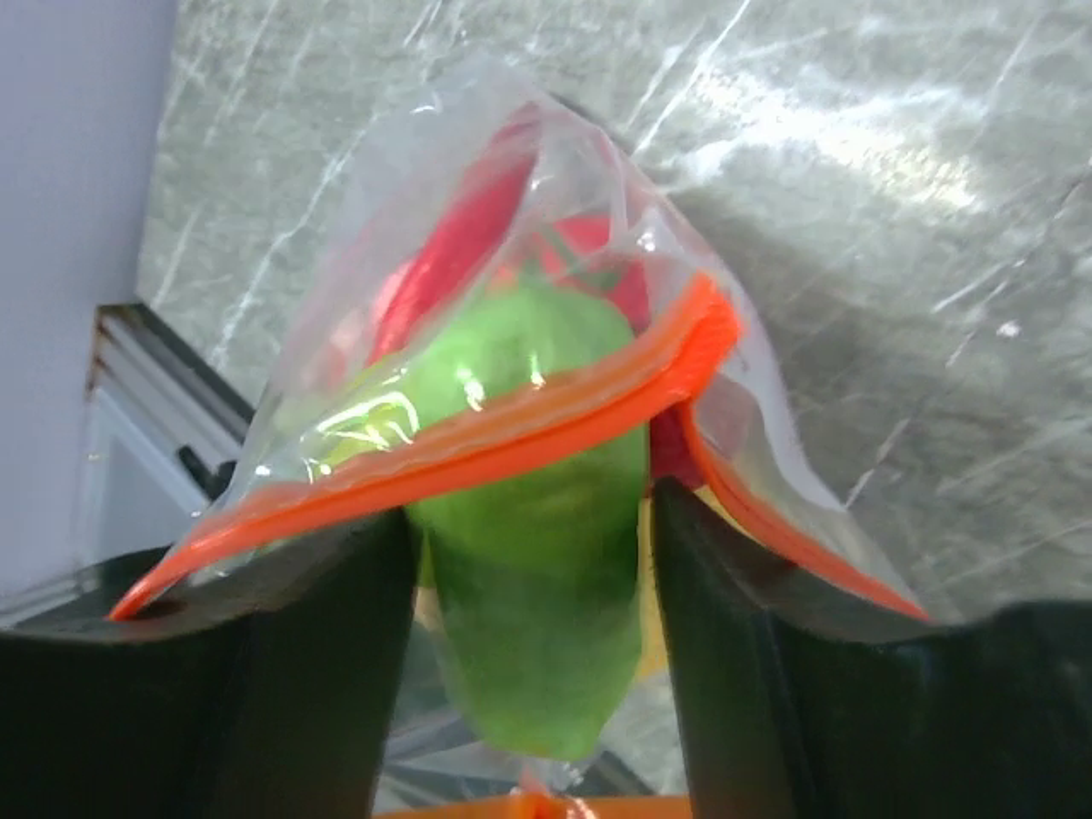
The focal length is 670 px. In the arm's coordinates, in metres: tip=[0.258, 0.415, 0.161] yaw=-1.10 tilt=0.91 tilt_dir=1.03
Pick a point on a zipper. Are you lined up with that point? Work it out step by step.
Zipper: at (533, 427)
Where the gripper would land if lowered straight down: (534, 489)
Gap right in the image ≈ 0.018 m
Gap up in the image ≈ 0.019 m
Image right, in the arm's axes = (cos(yaw), sin(yaw)) = (cos(-1.10), sin(-1.10)) = (0.454, -0.891)
Image up, in the arm's axes = (-sin(yaw), cos(yaw)) = (0.891, 0.454)
Move = gap right · image right + gap up · image up = 0.018 · (0.454, -0.891) + 0.019 · (0.891, 0.454) = (0.025, -0.007) m
Goal = tip + move = (0.258, 0.415) + (0.025, -0.007) = (0.283, 0.408) m
Length of the move = √(0.025² + (-0.007)²) = 0.026 m
Lined up (within 0.02 m)? 0.026 ≥ 0.02, so no
